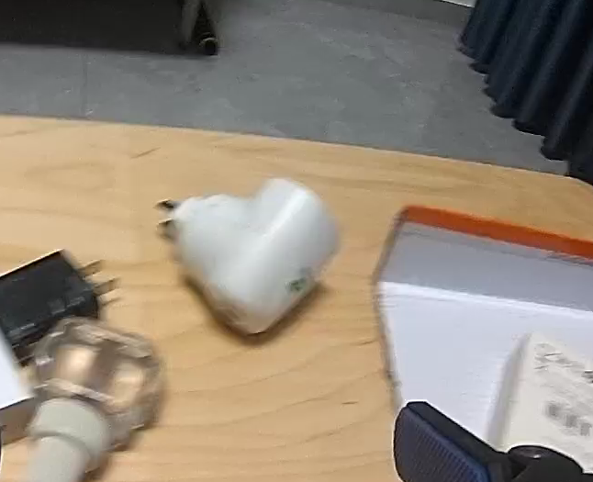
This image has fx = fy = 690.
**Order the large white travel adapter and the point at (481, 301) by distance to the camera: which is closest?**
The large white travel adapter.

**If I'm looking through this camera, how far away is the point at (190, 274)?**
Around 30 centimeters.

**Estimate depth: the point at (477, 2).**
Around 159 centimeters.

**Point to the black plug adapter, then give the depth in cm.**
(43, 293), 26 centimeters

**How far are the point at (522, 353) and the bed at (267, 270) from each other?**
I'd need a view that shows the bed, and this one doesn't.

